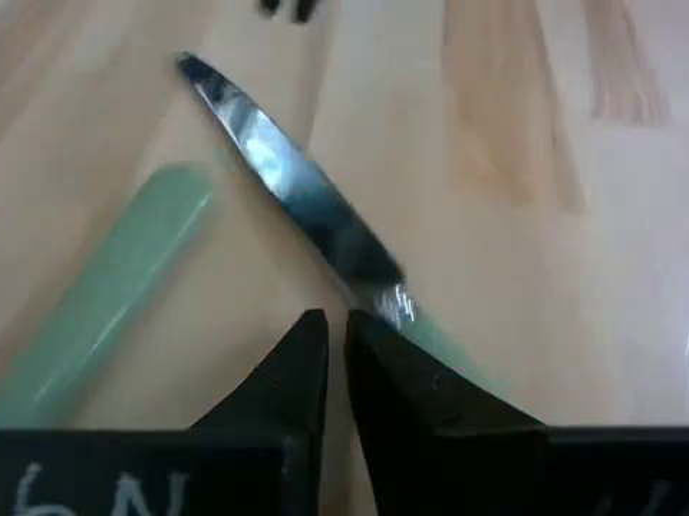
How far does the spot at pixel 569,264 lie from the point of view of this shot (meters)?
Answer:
0.134
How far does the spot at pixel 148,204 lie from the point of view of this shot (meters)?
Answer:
0.114
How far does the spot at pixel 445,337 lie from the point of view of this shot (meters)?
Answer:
0.114
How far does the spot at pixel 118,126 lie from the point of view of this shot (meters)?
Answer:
0.134
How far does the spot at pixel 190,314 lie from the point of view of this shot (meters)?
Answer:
0.106
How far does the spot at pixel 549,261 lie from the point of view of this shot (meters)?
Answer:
0.133
